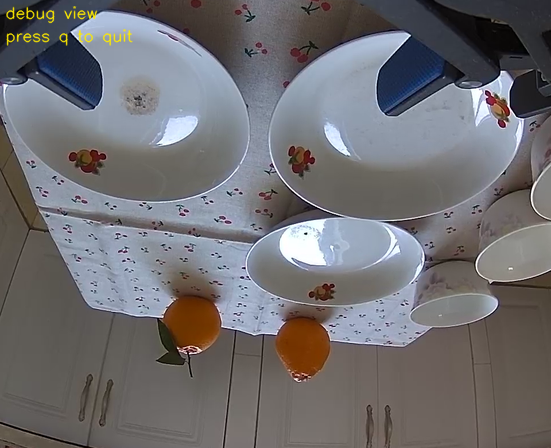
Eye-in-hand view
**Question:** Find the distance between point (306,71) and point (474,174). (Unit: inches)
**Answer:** Approximately 6.6 inches.

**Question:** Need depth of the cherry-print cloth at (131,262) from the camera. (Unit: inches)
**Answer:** Approximately 20.8 inches.

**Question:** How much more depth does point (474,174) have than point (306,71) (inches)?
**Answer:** Approximately 3.0 inches.

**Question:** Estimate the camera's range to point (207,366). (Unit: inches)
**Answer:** Approximately 47.9 inches.

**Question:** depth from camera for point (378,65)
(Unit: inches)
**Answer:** Approximately 10.4 inches.

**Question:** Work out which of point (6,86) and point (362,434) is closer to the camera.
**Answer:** Point (6,86).

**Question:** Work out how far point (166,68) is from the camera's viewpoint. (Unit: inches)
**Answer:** Approximately 10.6 inches.

